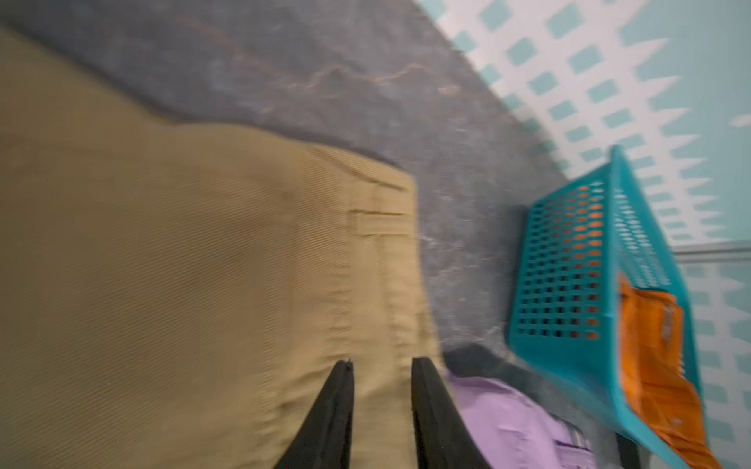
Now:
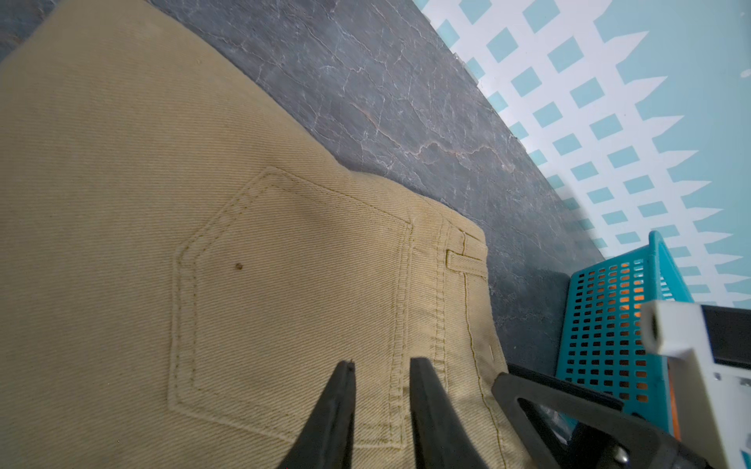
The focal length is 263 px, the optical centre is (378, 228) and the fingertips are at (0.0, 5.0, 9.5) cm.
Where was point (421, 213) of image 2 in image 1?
[305, 169]
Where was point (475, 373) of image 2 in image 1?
[392, 358]
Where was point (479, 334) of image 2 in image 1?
[400, 308]
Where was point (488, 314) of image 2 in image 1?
[414, 281]
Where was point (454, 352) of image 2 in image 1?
[364, 337]
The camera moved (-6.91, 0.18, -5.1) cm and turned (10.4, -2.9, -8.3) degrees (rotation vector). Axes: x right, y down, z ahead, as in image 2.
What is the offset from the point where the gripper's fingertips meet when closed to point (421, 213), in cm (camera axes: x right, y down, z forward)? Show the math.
Match in image 1: (305, 169)
Lens distortion: small
With the camera's turn undone = (305, 169) rotated by (-10.4, 2.9, 8.3) degrees = (326, 209)
Disparity in x = 326 − 421 = -95 px
Pixels from centre = 326 − 378 = -52 px
Depth = (focal length × move right − pixels from centre × move ahead) ÷ disparity = (263 × (-6.91) − (-52) × (-5.1)) ÷ (-95) = (-1817.33 − 265.2) ÷ (-95) = -2082.53 ÷ (-95) = 21.9 cm
Right of the camera = (x − centre x) × depth ÷ focal length = (421 − 378) × 21.9 ÷ 263 = 3.6 cm
Down from the camera = (y − centre y) × depth ÷ focal length = (213 − 228) × 21.9 ÷ 263 = -1.2 cm
Offset = (right, down, depth) − fingertips = (3.6, -1.2, 21.9) − (0.0, 5.0, 9.5) = (3.6, -6.2, 12.4) cm
Between the fingers? no
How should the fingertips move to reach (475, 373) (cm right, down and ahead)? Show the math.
Match in image 1: (392, 358)
Lens distortion: small
With the camera's turn undone = (392, 358) rotated by (-10.4, 2.9, 8.3) degrees = (383, 426)
Disparity in x = 383 − 475 = -92 px
Pixels from centre = 383 − 378 = 5 px
Depth = (focal length × move right − pixels from centre × move ahead) ÷ disparity = (263 × (-6.91) − 5 × (-5.1)) ÷ (-92) = (-1817.33 − (-25.5)) ÷ (-92) = -1791.83 ÷ (-92) = 19.5 cm
Right of the camera ≈ 7.2 cm
Down from the camera ≈ 10.2 cm
Offset = (right, down, depth) − fingertips = (7.2, 10.2, 19.5) − (0.0, 5.0, 9.5) = (7.2, 5.2, 10.0) cm
Between the fingers? no
